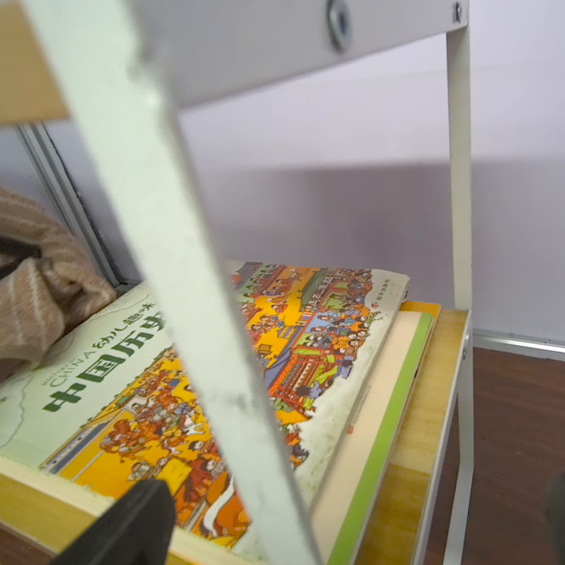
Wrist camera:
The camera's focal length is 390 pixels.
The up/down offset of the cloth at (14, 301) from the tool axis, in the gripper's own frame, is 5 cm down.
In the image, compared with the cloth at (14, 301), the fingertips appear lower.
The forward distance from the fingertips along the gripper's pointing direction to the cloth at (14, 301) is 16 cm.
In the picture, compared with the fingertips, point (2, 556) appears lower.
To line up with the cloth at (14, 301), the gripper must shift left.
